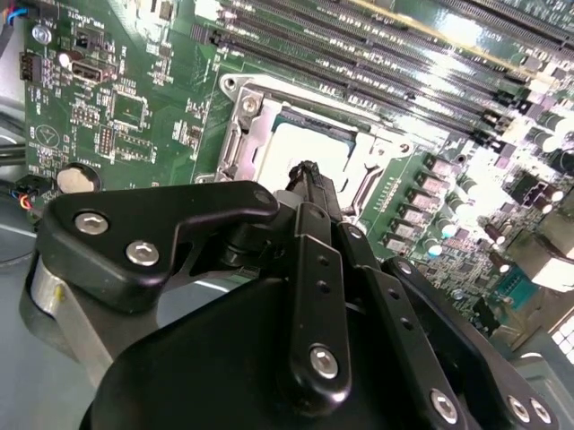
Determine the additional camera distance of the spot at pixel 140,206 over the spot at pixel 284,378.
Approximately 2.3 cm
Depth of the cpu at 300,144 from the viewer?
Approximately 17.9 cm
Taking depth into account, what's the distance between the cpu at 300,144 and the spot at pixel 332,417?
Approximately 13.5 cm
Depth estimate for the spot at pixel 332,417, please.
Approximately 6.3 cm
From the viewpoint of this shot, is the spot at pixel 56,167 under 40 cm away?
Yes
Tell me the distance between the spot at pixel 569,130 and the spot at pixel 284,378.
Approximately 19.1 cm
How far into the scene is the spot at pixel 269,251, counting from the camera?
Approximately 11.5 cm
What distance separates the spot at pixel 291,269 from the camera?
Approximately 9.2 cm
